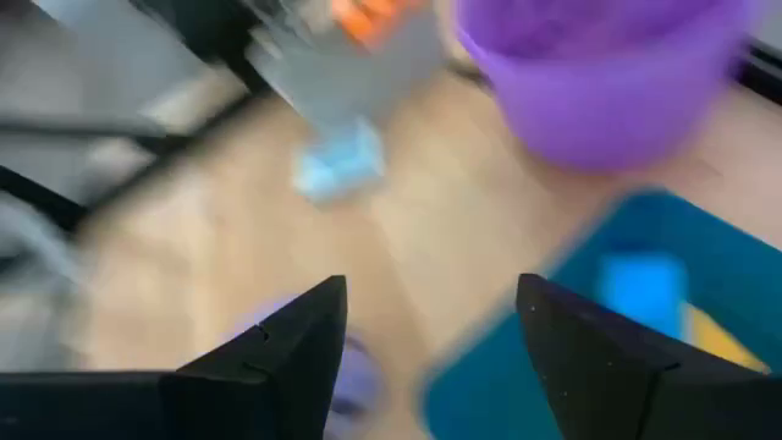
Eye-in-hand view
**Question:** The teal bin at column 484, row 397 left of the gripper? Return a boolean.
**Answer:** false

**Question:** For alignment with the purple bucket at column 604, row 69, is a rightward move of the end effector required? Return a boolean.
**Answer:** true

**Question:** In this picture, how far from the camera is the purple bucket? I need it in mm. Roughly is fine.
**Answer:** It's roughly 196 mm from the lens.

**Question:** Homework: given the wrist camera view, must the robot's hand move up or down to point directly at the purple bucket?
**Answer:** It's up.

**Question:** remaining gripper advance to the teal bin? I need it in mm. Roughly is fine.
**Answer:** Approx. 104 mm.

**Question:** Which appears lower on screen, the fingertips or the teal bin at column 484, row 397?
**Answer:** In the camera image, the teal bin at column 484, row 397 appears lower than the fingertips.

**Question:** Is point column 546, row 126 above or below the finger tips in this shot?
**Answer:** In the shot, point column 546, row 126 is above the finger tips.

